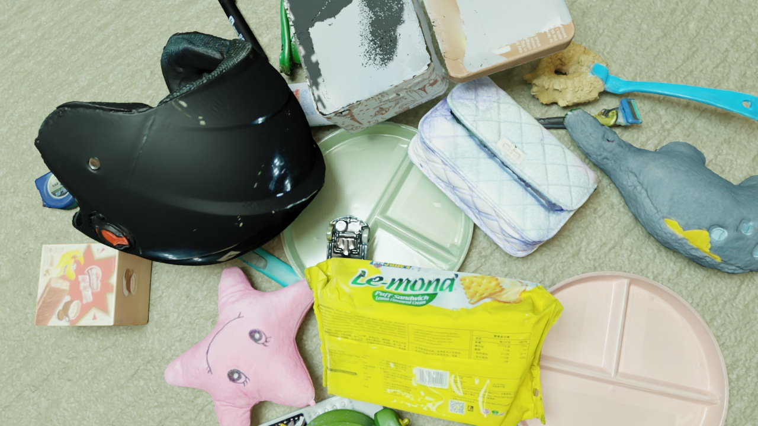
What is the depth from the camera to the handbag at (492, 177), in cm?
60.3
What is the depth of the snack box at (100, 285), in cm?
63.9
